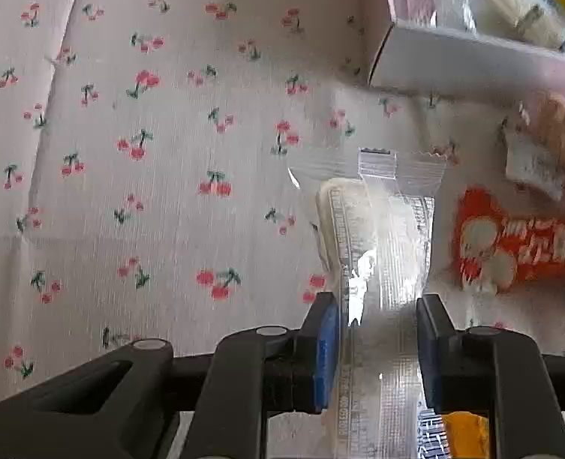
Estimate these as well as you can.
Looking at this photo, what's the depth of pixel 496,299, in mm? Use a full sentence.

As far as I can tell, pixel 496,299 is 232 mm from the camera.

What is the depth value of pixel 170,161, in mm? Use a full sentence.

From where the picture was taken, pixel 170,161 is about 246 mm away.

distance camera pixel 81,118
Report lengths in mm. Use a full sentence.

The depth of pixel 81,118 is 250 mm.

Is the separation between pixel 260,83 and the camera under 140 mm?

no

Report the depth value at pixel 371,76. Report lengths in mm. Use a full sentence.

Pixel 371,76 has a depth from the camera of 267 mm.

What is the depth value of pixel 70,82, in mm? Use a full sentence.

From where the picture was taken, pixel 70,82 is about 259 mm away.

